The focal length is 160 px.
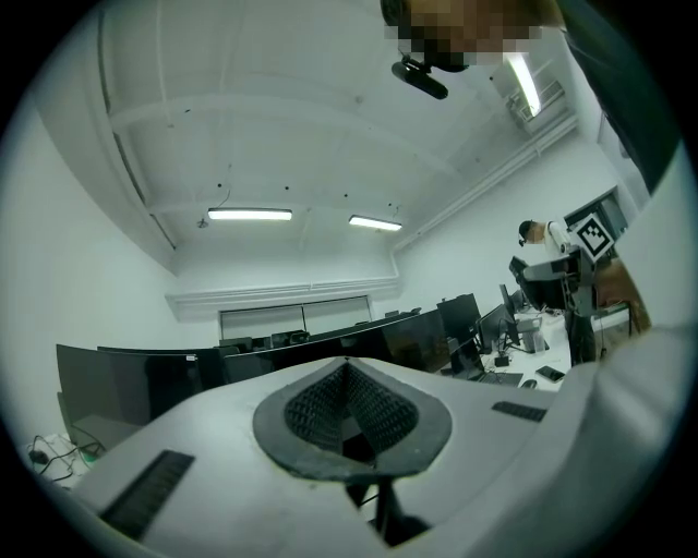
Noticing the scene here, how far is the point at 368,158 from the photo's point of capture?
7.457ft

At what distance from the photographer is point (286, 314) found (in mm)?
3632

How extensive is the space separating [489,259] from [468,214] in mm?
1070

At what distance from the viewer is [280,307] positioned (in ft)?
11.878

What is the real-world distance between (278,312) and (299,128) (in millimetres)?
3480

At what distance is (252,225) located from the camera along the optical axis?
2.960 meters

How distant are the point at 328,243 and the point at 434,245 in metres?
2.607

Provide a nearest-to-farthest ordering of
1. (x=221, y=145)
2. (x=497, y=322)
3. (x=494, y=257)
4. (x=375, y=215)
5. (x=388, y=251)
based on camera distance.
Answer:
(x=497, y=322) < (x=221, y=145) < (x=494, y=257) < (x=375, y=215) < (x=388, y=251)

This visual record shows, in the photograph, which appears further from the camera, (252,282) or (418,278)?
(418,278)

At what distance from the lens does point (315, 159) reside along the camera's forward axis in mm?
2114

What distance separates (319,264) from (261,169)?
2297mm

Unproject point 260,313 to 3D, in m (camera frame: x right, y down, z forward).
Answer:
(-1.983, 0.789, 3.382)

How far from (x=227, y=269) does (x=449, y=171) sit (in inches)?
192.01

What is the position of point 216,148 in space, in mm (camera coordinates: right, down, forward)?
(-1719, -1689, 1449)

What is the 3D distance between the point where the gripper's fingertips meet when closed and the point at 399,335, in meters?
0.348

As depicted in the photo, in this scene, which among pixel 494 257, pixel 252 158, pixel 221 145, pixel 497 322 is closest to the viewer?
pixel 497 322

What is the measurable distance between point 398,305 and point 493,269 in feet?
8.887

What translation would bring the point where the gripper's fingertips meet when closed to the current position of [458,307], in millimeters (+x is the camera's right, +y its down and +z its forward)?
(935, 202, 1139)

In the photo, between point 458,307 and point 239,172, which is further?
point 239,172

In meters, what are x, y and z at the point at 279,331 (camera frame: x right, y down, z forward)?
(-1.551, 1.211, 3.445)

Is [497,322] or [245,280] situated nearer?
[497,322]

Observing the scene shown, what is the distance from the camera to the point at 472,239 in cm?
292.1

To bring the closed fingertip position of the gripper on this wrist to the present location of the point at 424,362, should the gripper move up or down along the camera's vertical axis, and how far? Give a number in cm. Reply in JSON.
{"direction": "down", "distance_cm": 19.6}

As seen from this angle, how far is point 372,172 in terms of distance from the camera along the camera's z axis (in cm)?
255.8

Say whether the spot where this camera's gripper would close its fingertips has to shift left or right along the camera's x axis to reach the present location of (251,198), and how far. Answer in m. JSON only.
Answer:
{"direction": "left", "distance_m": 1.656}

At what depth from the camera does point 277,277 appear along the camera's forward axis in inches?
131.73

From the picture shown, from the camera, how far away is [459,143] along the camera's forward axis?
2.039 meters
